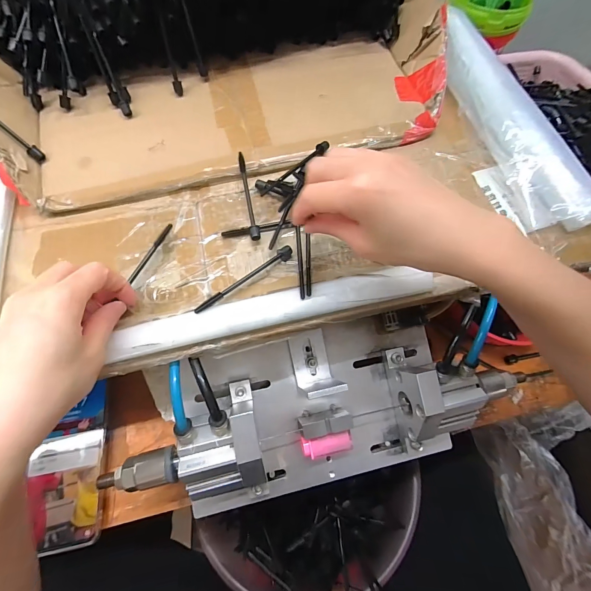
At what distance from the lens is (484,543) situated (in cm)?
40.2

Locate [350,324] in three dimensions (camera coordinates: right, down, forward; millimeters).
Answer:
(61, 33, 349)

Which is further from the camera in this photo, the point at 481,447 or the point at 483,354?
the point at 481,447

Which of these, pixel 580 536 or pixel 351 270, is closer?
pixel 351 270

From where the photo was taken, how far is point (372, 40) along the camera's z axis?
400mm

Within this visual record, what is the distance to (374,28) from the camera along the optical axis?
38.7cm

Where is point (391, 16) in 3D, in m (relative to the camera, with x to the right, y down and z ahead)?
(0.116, -0.340, 0.382)

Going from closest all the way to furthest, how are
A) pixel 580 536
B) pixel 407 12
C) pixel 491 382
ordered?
pixel 491 382 → pixel 407 12 → pixel 580 536

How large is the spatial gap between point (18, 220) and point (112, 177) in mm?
94

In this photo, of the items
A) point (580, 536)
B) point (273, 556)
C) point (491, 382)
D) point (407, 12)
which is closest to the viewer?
point (491, 382)

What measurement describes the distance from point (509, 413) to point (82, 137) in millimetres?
568

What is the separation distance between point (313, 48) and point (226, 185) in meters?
0.23

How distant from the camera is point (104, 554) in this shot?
1.288 feet

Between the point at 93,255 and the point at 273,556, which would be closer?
the point at 93,255

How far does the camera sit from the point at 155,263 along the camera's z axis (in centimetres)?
28.4

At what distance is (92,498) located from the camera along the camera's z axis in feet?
1.02

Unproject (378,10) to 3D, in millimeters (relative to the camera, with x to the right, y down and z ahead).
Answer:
(98, -337, 370)

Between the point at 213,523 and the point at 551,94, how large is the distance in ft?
2.67

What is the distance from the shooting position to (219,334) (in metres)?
0.25

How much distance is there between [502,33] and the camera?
1.765 feet

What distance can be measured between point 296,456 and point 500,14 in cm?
73.3

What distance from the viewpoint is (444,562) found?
400mm

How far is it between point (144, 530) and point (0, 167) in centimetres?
46.3
